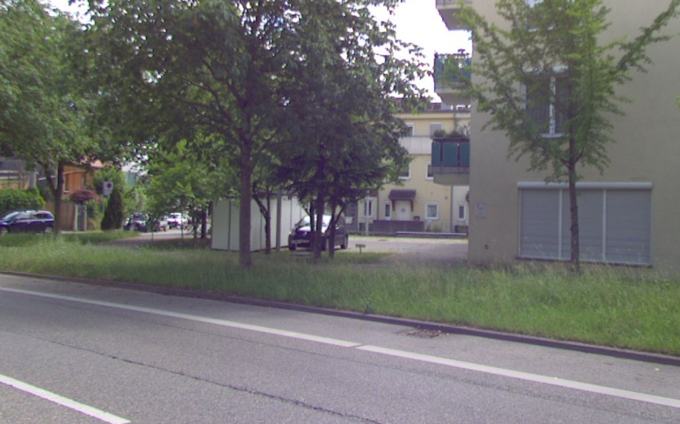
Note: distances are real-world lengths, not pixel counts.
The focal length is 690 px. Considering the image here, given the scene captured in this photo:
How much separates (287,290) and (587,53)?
23.4 feet

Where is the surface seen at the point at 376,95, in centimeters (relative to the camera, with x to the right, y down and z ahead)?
(68, -207, 1248)

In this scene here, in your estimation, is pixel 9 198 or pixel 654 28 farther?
pixel 9 198

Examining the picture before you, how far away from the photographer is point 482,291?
10.5m

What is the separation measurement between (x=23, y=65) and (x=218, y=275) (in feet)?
37.8

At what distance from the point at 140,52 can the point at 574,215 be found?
11556mm

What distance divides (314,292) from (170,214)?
16.6 meters

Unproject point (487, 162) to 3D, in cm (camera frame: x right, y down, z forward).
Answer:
(422, -136, 1953)

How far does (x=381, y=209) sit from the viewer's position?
1980 inches

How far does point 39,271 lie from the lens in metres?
16.3

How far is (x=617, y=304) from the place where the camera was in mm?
9147

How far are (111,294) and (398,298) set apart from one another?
5.62 m

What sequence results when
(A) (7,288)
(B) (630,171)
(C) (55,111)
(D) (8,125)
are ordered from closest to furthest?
1. (A) (7,288)
2. (B) (630,171)
3. (D) (8,125)
4. (C) (55,111)

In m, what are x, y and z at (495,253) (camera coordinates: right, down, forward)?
(4.41, 1.15, 19.41)

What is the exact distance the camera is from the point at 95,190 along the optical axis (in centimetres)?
5315

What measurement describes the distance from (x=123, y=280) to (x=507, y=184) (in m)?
10.6

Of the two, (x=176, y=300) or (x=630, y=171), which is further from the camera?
(x=630, y=171)

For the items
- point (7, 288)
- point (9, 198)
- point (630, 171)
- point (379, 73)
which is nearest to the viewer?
point (379, 73)

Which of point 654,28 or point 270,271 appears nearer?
point 270,271

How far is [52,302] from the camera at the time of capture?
1162 cm

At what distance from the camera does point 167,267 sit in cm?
1534

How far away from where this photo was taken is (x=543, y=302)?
949 centimetres

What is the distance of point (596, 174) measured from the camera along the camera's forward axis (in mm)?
17755
